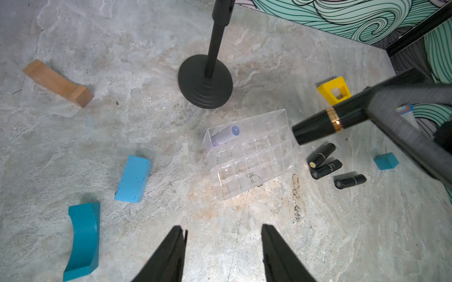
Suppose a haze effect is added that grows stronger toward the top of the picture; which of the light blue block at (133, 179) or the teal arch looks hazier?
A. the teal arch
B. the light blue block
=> B.
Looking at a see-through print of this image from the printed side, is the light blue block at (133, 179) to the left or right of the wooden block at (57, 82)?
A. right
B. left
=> A.
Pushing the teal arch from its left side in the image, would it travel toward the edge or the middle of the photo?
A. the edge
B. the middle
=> B.
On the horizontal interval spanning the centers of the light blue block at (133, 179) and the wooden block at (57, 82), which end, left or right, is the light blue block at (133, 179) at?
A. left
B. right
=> B.
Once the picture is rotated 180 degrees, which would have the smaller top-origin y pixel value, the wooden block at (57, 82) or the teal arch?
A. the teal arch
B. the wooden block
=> A.
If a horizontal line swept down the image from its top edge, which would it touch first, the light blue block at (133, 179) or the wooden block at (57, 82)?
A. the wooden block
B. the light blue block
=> A.
